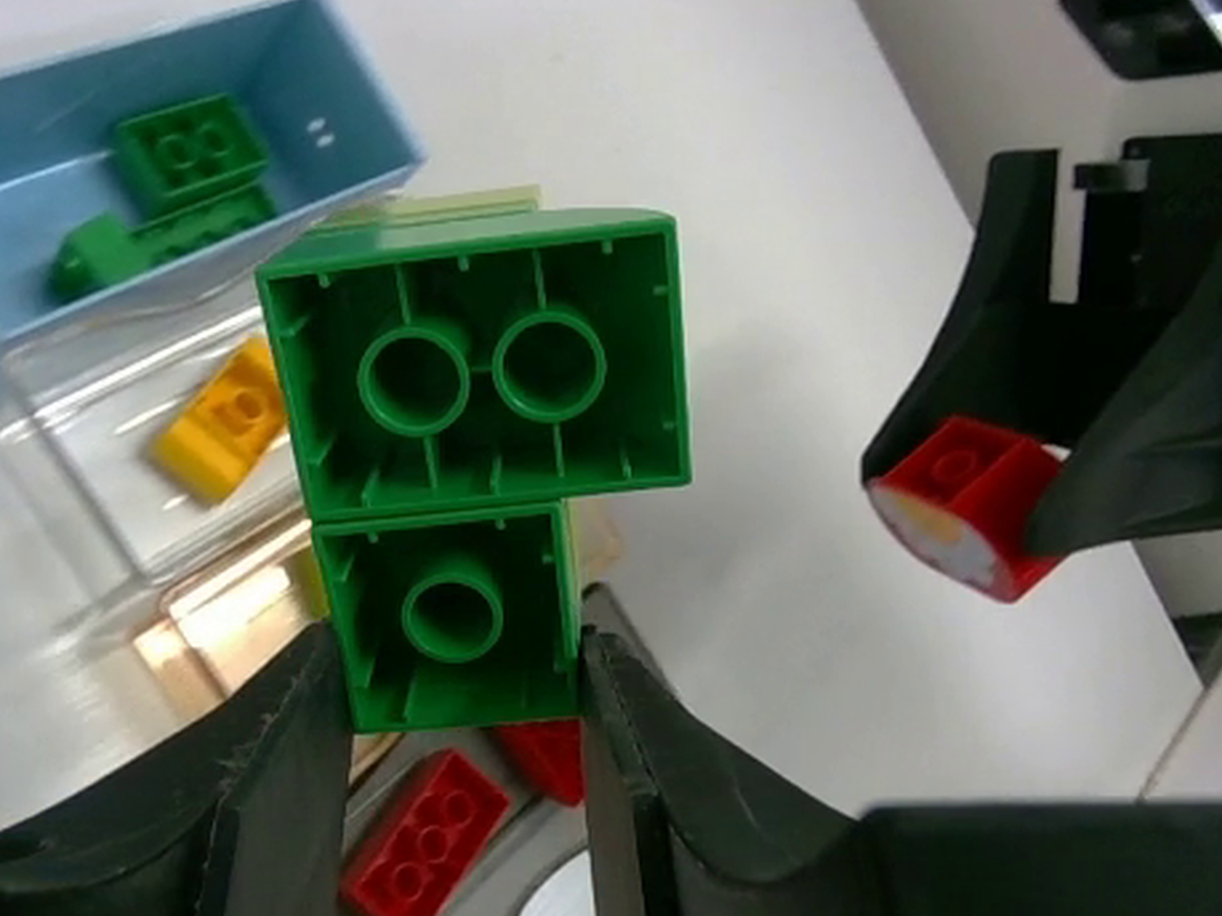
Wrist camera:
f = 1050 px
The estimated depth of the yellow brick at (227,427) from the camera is three hundred seventy-six millimetres.
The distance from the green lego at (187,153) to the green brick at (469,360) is three hundred eight millimetres.
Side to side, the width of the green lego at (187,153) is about thirty-seven millimetres.
